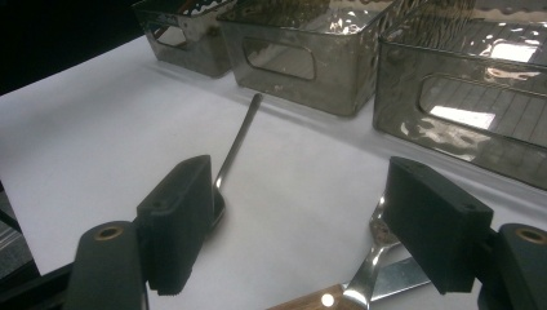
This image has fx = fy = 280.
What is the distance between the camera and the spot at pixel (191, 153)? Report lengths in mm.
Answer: The spot at pixel (191, 153) sits about 256 millimetres away.
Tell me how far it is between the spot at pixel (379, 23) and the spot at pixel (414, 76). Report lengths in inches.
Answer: About 2.5 inches apart.
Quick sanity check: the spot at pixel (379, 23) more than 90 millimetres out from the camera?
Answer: yes
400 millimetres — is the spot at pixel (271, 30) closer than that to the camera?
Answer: yes
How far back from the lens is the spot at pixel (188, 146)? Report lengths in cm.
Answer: The depth is 26.4 centimetres.
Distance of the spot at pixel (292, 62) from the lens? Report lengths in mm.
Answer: I'd say 273 millimetres.
